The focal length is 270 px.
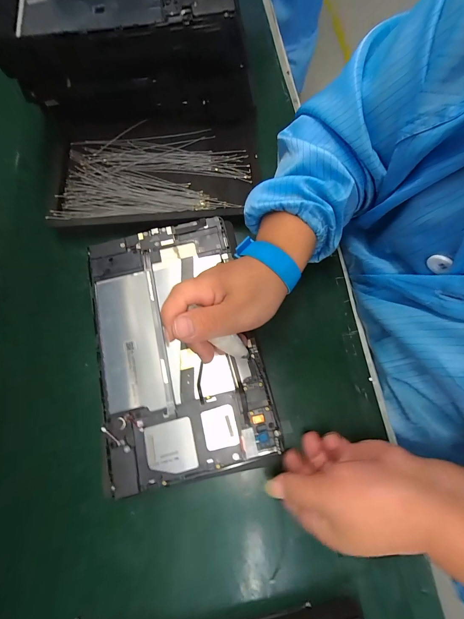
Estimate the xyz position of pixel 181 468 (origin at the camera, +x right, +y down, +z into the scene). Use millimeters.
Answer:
(-43, 134, 239)

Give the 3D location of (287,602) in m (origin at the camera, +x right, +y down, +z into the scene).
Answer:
(0.047, 0.244, 0.239)

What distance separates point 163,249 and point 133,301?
63 mm

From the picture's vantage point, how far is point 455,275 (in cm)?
17.1

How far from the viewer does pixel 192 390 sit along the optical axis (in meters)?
0.253

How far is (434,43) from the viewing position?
14.3 cm

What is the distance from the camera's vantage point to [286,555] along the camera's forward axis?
242 mm

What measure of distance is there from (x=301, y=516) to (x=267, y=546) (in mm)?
59

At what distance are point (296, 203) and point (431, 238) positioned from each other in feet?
0.331

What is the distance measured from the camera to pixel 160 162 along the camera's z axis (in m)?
0.326

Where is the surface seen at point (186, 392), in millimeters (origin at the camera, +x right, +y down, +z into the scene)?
(-42, 75, 254)

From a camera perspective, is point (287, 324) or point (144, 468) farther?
point (287, 324)

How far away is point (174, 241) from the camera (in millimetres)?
286

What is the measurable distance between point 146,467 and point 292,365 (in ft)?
0.529

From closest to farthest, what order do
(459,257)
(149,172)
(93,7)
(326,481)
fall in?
1. (459,257)
2. (326,481)
3. (93,7)
4. (149,172)

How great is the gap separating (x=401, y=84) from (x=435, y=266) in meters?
0.125

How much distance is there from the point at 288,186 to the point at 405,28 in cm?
11.9

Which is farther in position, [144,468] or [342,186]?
[144,468]

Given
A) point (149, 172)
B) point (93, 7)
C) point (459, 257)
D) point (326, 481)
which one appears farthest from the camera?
point (149, 172)

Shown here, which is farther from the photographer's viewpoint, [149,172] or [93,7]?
[149,172]

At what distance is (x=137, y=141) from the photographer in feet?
1.099

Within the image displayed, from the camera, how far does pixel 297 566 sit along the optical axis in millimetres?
239

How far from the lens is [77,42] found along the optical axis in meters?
0.227
